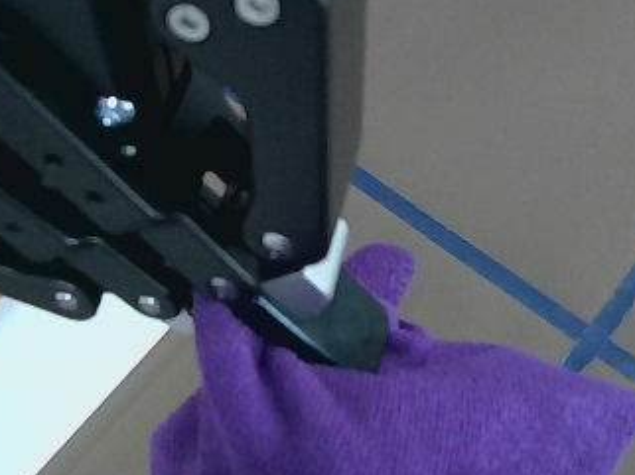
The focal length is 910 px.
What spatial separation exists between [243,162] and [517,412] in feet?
0.20

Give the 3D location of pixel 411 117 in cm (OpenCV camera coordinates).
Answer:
(4.8, -6.3, 47.4)

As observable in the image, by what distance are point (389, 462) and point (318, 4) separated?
0.266ft

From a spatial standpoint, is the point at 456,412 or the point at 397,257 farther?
the point at 397,257

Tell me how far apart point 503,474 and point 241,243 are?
57 mm

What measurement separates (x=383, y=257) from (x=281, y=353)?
0.03m

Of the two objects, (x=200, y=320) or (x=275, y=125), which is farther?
(x=200, y=320)

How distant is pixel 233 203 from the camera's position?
0.476 ft

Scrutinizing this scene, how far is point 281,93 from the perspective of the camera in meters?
0.12

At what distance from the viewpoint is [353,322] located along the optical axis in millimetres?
166

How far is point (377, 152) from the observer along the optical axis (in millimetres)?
470

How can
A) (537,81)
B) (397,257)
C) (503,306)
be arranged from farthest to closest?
(537,81), (503,306), (397,257)

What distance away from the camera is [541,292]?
0.43 meters

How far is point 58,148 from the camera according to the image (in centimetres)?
13.0

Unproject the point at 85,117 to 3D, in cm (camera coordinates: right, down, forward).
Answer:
(-3.3, -1.7, 12.9)

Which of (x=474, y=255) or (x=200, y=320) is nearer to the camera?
(x=200, y=320)

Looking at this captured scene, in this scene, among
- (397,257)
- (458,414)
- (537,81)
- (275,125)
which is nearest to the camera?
(275,125)

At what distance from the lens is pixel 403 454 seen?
0.502 feet

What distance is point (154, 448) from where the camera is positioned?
0.607ft

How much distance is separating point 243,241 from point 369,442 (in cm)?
3.9

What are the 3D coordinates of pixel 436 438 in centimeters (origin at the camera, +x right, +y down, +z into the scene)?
(1.9, 3.3, 15.4)

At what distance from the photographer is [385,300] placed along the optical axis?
6.88 inches

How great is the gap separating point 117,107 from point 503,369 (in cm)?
8.2
